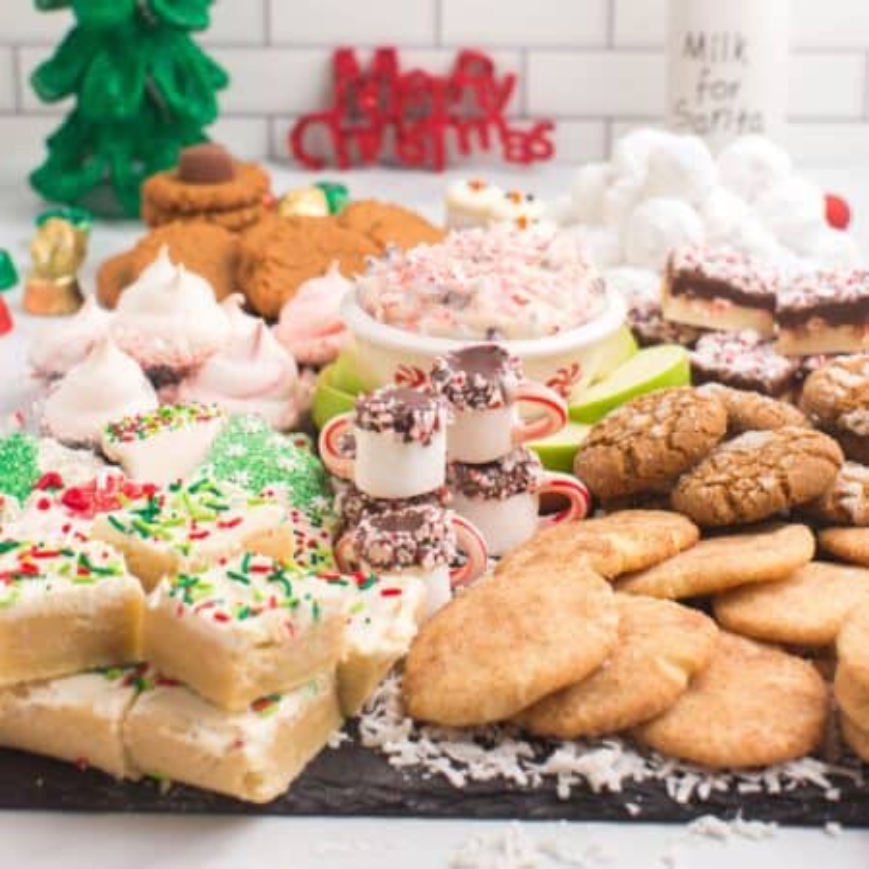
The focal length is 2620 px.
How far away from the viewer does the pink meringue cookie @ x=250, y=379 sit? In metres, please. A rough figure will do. 0.95 metres
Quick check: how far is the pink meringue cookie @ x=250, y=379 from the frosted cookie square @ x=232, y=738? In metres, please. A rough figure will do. 0.26 metres
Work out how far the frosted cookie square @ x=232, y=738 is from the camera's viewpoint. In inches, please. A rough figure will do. 28 inches
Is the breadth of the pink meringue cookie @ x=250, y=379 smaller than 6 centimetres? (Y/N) Y
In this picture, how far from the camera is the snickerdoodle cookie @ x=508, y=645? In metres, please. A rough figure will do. 0.75 metres
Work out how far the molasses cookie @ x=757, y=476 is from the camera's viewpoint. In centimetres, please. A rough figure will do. 83 centimetres
